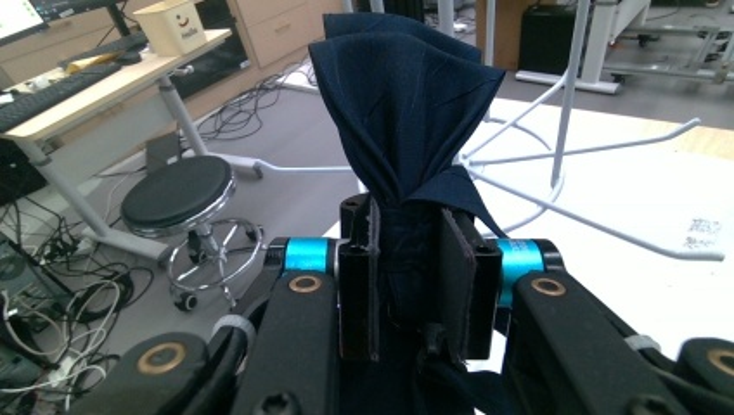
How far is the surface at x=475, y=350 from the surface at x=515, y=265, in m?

Estimated: 0.020 m.

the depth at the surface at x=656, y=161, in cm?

The depth is 46.3 cm.

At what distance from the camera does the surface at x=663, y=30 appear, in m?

The camera is 2.003 m from the surface at x=663, y=30.

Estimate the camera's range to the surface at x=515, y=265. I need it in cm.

Around 8.1 cm.

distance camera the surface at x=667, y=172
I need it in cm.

Around 44.6 cm.

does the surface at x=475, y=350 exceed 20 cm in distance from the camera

no

